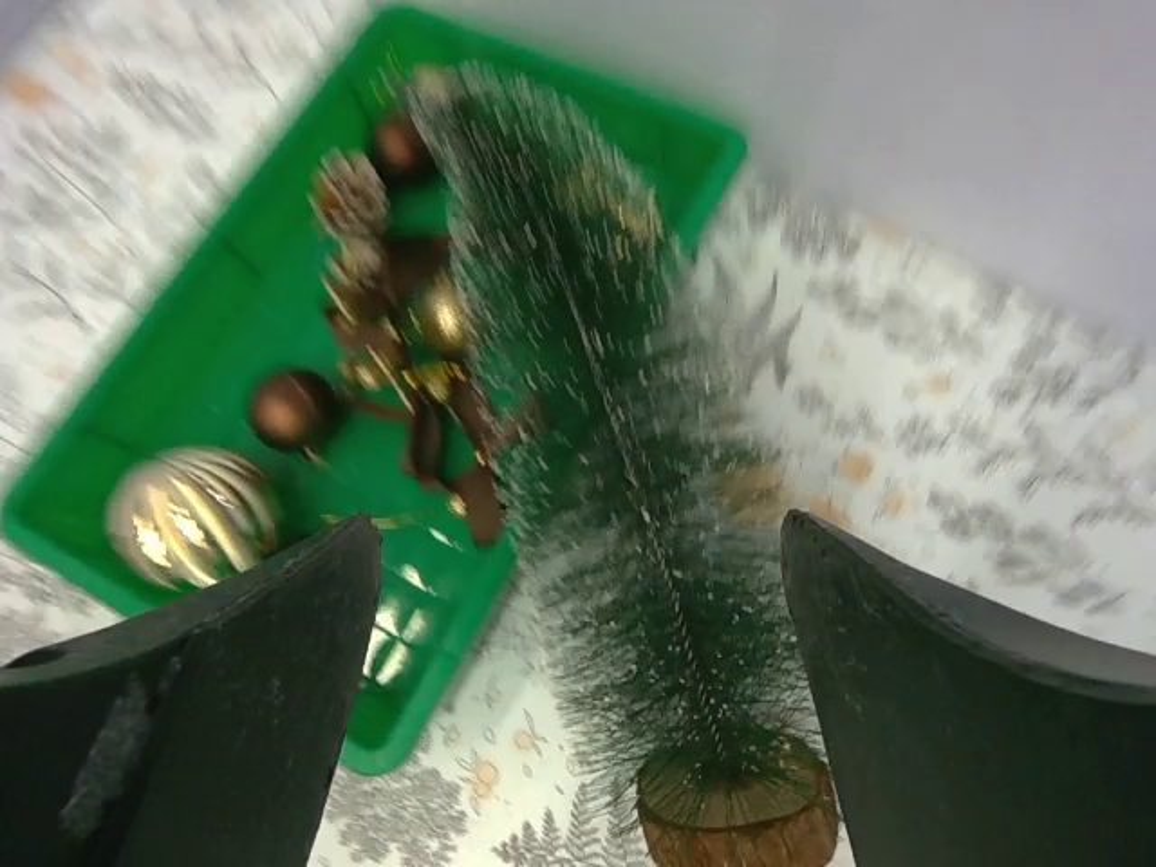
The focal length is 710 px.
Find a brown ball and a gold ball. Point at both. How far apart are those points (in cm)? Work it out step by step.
Brown ball: pixel (289, 410), depth ≈ 37.1 cm
Gold ball: pixel (190, 515), depth ≈ 33.1 cm
Gap across the image ≈ 5.9 cm
Depth gap = 37.1 - 33.1 = 4.0 cm
Total distance = √(gap across the image² + depth gap²) = √(5.9² + 4.0²) = 7.1 cm
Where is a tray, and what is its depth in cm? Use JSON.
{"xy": [217, 344], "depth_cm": 41.5}
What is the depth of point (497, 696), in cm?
36.3
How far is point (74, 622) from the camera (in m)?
0.389
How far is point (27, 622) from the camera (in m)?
0.391
